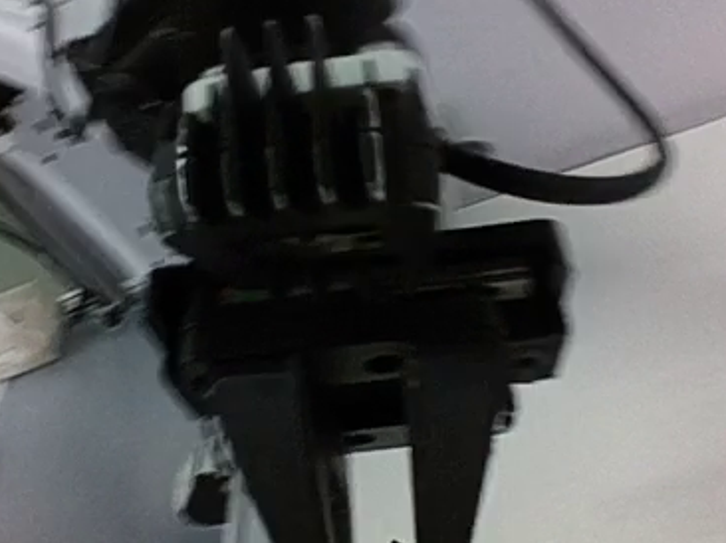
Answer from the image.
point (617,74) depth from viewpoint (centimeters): 59.8
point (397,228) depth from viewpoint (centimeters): 9.2
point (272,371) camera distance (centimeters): 14.3
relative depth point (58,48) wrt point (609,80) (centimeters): -32.4
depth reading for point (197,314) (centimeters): 15.3
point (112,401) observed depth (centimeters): 72.2
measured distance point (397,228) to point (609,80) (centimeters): 58.5
